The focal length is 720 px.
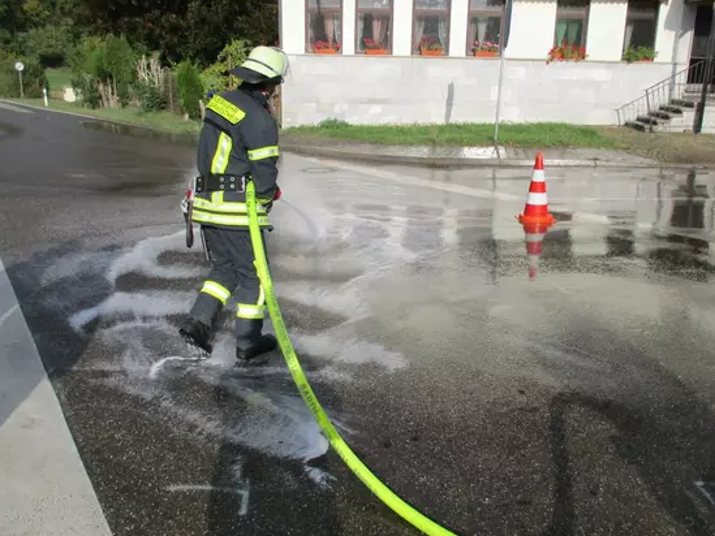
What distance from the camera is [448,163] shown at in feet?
51.2

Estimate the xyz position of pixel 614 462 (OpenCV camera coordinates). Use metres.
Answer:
(1.28, 0.97, 3.52)

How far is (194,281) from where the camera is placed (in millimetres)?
6488

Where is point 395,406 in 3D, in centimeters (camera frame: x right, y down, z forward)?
(22, 80, 410)

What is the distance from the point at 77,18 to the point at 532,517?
122ft

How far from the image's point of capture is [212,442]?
12.1 feet

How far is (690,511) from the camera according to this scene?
3.13 m

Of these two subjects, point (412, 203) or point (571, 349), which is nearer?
point (571, 349)

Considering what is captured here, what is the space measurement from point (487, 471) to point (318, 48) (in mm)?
19340

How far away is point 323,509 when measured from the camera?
3.14 m

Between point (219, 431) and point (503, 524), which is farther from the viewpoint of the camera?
point (219, 431)

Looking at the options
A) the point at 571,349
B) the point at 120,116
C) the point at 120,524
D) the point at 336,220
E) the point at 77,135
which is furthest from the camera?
the point at 120,116

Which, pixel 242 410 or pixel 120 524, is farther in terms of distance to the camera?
pixel 242 410

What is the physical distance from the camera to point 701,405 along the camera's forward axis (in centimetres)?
414

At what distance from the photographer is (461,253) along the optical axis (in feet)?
25.0

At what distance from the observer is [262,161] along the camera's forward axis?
437cm

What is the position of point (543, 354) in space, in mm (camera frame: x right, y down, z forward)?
(1278, 594, 4878)

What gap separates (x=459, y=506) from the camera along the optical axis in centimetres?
316

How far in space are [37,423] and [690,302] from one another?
509 cm

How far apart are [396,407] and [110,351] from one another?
81.4 inches

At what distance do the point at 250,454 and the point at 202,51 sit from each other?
3066 centimetres

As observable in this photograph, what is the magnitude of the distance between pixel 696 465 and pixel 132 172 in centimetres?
1181

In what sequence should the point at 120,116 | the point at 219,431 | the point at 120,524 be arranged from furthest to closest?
the point at 120,116
the point at 219,431
the point at 120,524
